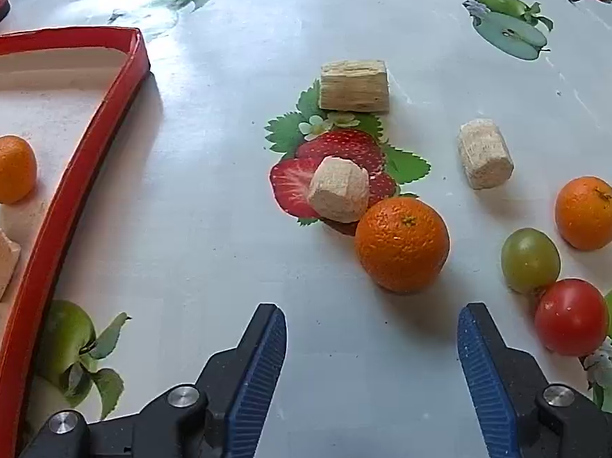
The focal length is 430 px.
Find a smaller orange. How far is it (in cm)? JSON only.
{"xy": [587, 213], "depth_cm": 17.5}
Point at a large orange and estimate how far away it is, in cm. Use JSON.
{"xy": [403, 243], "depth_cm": 15.1}
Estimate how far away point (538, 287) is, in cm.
16.4
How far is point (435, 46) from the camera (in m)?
0.26
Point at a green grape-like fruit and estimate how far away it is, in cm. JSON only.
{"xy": [528, 260], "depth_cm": 16.3}
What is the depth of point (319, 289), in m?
0.17
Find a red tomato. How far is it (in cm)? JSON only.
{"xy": [570, 316], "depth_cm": 14.6}
